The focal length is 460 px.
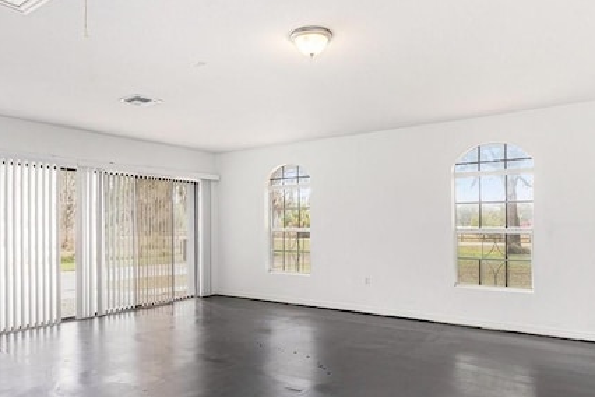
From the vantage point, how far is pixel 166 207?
770 cm

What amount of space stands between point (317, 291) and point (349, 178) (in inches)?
73.1

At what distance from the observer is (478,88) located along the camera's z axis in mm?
4643

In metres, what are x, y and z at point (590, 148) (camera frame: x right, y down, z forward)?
(3.18, -0.53, 5.08)

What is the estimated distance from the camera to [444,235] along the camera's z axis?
6.01m

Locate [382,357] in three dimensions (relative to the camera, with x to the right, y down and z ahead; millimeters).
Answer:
(834, 1567, 4484)

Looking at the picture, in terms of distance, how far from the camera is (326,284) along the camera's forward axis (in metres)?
7.17

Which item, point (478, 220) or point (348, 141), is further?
point (348, 141)

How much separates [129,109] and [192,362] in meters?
2.94

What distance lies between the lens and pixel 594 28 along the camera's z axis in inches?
127

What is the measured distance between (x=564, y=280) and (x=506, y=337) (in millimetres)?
916

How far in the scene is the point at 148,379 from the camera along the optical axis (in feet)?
12.6

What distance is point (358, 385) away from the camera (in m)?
3.70

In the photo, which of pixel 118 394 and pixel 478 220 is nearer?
pixel 118 394

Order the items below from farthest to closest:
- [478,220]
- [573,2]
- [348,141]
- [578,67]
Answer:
[348,141] > [478,220] > [578,67] > [573,2]

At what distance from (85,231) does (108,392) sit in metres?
3.44

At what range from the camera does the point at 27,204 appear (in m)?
5.84

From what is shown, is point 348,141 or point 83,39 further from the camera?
point 348,141

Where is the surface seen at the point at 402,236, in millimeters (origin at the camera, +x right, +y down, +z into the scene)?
(1454, 536, 6361)

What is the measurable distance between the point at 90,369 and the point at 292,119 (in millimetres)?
3645

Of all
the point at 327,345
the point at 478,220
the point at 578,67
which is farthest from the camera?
the point at 478,220

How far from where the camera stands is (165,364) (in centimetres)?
426

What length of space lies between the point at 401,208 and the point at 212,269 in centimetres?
388
